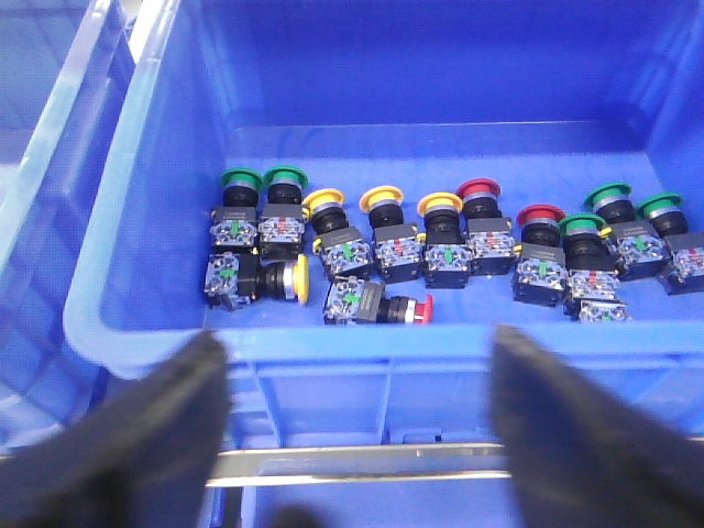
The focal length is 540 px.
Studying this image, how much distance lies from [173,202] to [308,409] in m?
0.158

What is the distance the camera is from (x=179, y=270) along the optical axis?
0.359m

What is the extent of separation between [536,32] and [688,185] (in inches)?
7.09

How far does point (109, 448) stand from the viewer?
0.224 ft

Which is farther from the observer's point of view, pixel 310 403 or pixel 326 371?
pixel 310 403

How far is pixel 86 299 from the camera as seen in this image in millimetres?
245

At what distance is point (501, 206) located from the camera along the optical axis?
481mm

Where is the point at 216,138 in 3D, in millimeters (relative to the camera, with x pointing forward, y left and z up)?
(472, 119, 89)

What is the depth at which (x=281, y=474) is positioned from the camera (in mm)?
341

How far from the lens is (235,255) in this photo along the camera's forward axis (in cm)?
41.1

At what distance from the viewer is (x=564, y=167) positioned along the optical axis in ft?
1.668

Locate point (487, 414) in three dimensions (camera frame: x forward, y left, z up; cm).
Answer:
(10.8, -2.7, -3.5)

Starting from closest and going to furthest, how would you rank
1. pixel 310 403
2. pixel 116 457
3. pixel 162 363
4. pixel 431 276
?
pixel 116 457 < pixel 162 363 < pixel 310 403 < pixel 431 276

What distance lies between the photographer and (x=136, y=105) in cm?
31.9

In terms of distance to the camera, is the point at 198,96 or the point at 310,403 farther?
the point at 198,96

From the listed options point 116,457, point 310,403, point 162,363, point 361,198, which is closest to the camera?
point 116,457

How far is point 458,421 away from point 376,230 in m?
0.157

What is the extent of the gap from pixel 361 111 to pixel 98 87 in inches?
9.55

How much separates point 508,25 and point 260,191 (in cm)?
25.1

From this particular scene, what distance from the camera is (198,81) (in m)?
0.424

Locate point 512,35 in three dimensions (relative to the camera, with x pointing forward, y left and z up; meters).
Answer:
(0.460, -0.135, 0.173)

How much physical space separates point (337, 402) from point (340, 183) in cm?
24.2

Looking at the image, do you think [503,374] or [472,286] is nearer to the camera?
[503,374]
